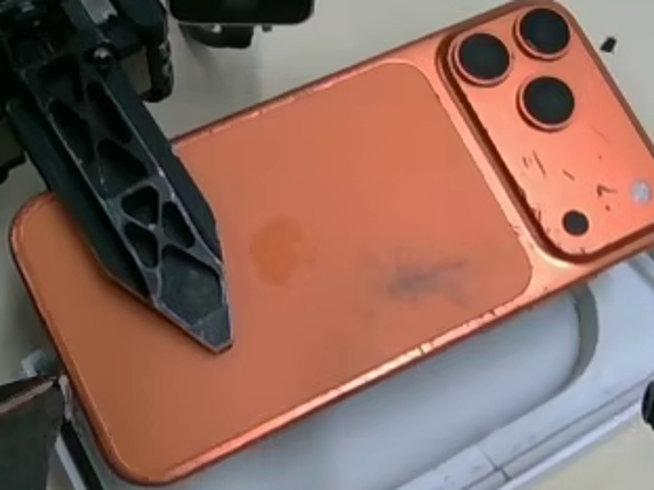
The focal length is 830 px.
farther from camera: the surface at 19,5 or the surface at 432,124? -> the surface at 432,124
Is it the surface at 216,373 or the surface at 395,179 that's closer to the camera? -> the surface at 216,373
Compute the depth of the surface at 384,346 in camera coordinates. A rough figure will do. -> approximately 19 cm
